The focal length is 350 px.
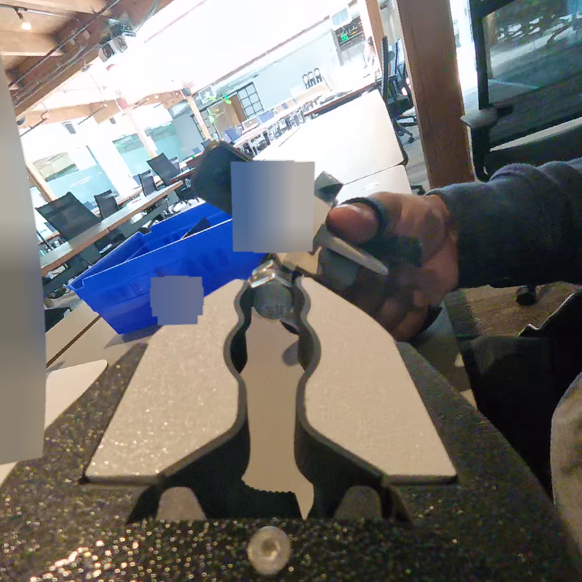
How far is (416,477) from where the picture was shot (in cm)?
6.1

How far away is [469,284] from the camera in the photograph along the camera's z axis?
0.895 ft

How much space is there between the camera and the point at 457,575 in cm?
4.5

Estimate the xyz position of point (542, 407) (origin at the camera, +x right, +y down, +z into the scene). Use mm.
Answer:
(147, 70, 208)

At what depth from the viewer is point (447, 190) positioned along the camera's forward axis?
10.60 inches

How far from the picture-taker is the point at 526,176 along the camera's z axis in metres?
0.269

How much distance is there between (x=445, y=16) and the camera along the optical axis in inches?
57.59

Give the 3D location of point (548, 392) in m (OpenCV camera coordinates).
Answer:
(0.153, 0.063, 0.214)

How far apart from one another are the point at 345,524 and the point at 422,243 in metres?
0.213

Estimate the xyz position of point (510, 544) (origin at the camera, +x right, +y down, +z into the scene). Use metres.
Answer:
(0.033, 0.039, 0.052)

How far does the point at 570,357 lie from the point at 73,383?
1.670ft

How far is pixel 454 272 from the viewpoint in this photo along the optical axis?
25.6cm

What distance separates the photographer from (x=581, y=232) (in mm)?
258

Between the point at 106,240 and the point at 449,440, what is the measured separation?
9.569ft

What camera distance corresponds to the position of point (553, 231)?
25.7cm
